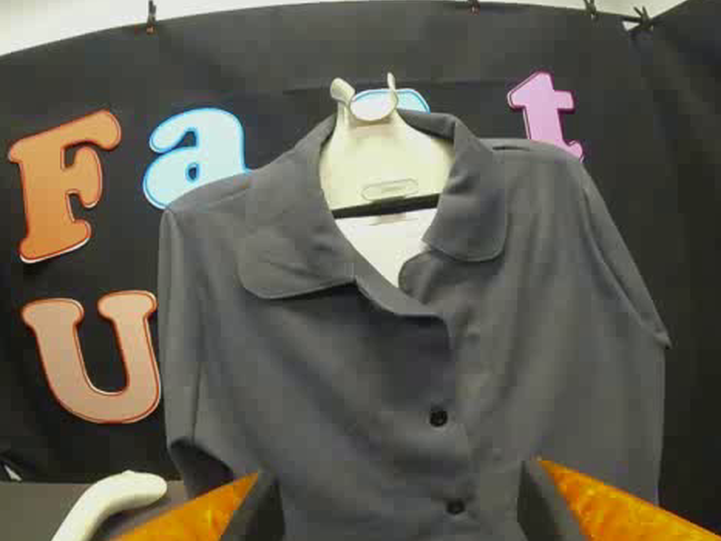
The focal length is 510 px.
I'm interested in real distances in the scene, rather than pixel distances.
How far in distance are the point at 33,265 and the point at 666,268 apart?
5.250 feet

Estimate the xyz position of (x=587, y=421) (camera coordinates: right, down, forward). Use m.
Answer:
(0.210, 0.162, 0.419)

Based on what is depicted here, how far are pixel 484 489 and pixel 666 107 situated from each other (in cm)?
135.8

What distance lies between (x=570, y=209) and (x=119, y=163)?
1.01 m

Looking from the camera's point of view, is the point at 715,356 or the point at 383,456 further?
the point at 715,356

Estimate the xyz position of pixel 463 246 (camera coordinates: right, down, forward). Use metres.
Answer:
(0.089, -0.024, 0.431)

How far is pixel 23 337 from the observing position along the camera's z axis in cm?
103.4

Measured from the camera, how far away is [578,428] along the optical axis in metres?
0.42

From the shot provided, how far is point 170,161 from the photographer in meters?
1.08

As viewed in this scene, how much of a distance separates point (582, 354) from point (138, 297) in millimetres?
928

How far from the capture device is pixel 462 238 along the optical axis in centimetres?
43.1

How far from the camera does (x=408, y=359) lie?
415mm

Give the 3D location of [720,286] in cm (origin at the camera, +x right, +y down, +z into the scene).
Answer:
(95.4, 5.0, 110.3)

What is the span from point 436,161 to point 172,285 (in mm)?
270

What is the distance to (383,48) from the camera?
46.58 inches

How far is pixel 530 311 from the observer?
437 millimetres

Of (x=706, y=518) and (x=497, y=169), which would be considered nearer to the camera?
(x=497, y=169)

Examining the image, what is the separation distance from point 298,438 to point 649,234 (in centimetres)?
114.9

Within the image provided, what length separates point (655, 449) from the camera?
39.2 centimetres

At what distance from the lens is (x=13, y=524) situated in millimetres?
461

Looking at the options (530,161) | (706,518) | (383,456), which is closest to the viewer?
(383,456)

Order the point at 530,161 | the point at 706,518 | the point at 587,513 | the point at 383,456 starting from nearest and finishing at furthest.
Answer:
the point at 587,513
the point at 383,456
the point at 530,161
the point at 706,518

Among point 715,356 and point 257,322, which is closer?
point 257,322
